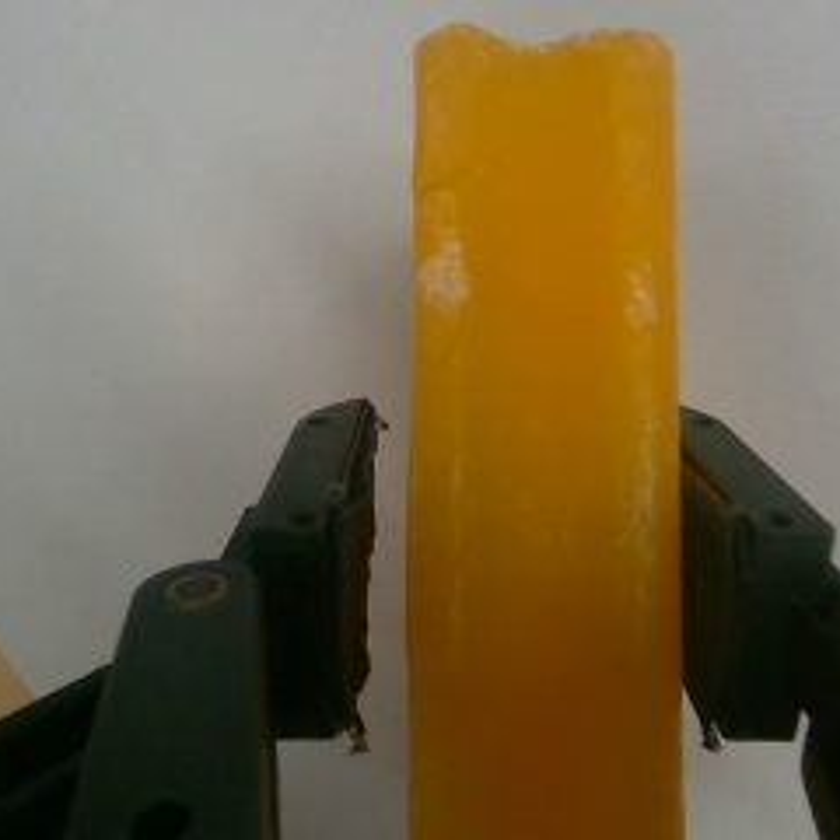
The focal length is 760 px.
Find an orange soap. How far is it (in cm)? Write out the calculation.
Location: (547, 638)
Opposite edges: (414, 432), (673, 432)
Size in the image = 673 - 414 = 259 px
Real size ~ 2.6 cm
Distance = focal length * real size / size in the image = 760 * 2.6 / 259 = 7.6 cm
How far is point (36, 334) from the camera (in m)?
0.151
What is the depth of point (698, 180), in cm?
14.6
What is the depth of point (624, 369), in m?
0.076
